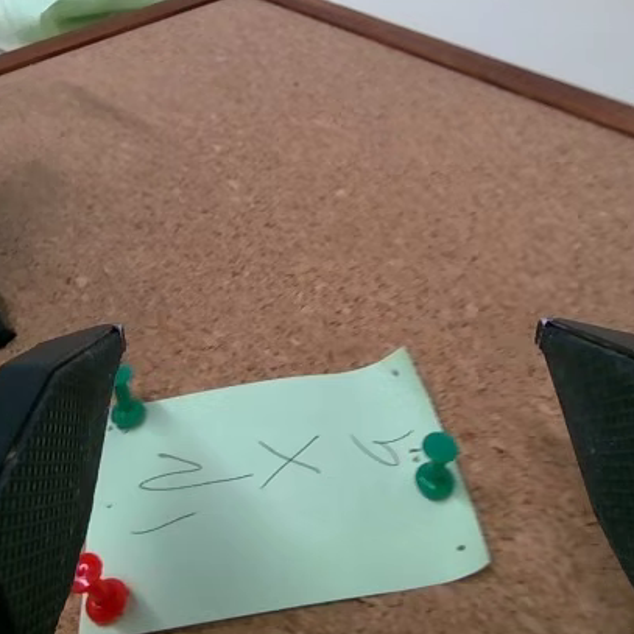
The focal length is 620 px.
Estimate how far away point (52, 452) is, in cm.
7.2
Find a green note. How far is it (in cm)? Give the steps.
Pixel: (288, 497)
Endpoints: (245, 385), (285, 607)
Size in the image = √((285 - 245)² + (607 - 385)²) = 226 px
Physical size ≈ 4.9 cm
Depth = focal length × physical size / size in the image = 620 × 4.9 / 226 = 13.4 cm
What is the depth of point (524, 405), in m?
0.137
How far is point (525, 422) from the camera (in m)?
0.134
